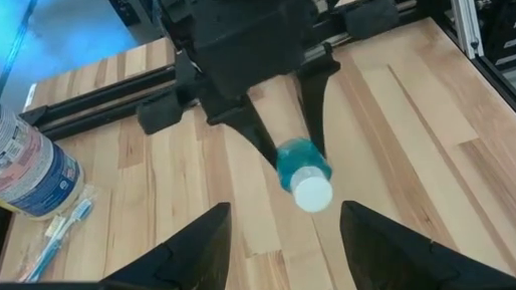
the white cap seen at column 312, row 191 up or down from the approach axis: down
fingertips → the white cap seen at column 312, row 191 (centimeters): 8.2
